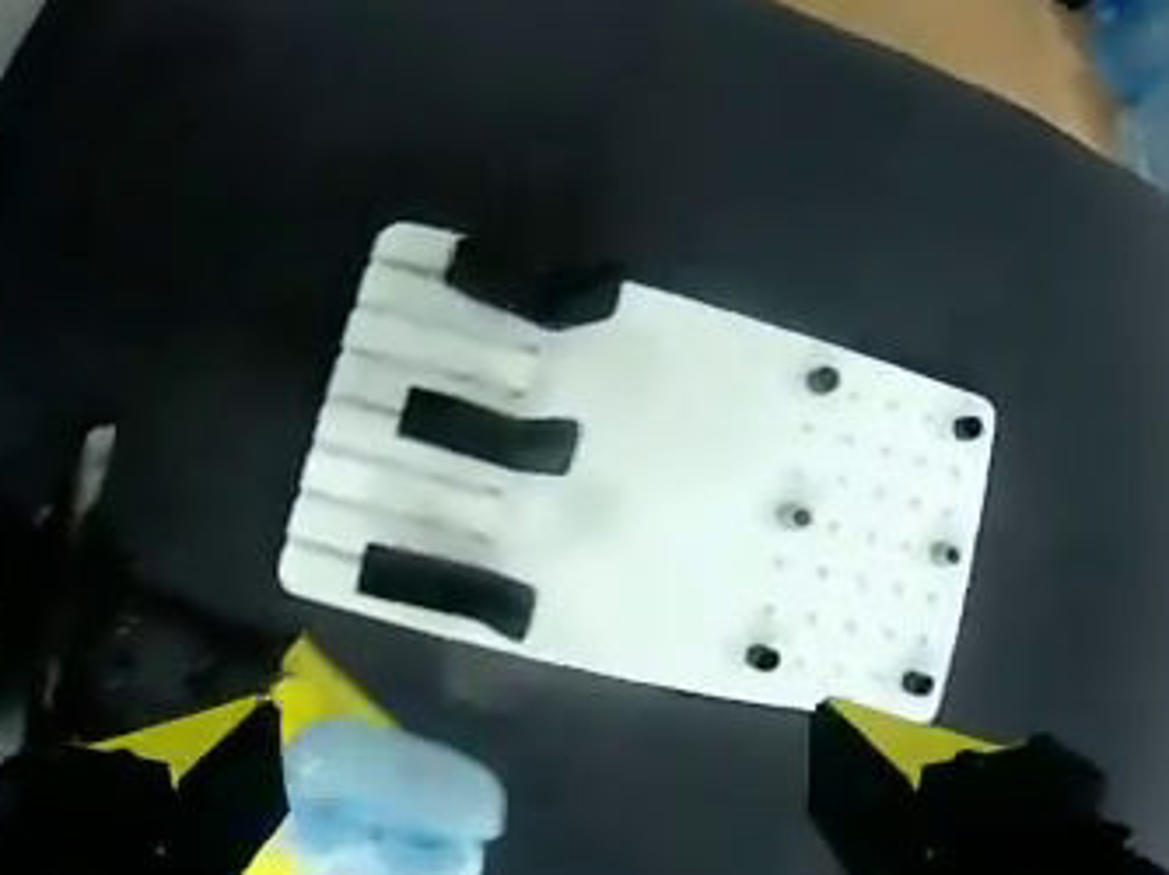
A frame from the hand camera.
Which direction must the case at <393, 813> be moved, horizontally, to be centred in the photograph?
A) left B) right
B) right

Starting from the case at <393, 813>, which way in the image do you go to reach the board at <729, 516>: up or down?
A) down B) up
B) up

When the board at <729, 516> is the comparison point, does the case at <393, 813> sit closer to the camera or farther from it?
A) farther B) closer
B) closer

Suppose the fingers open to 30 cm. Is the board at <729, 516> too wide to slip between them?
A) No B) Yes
A) No

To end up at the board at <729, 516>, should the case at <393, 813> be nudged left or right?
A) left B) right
B) right

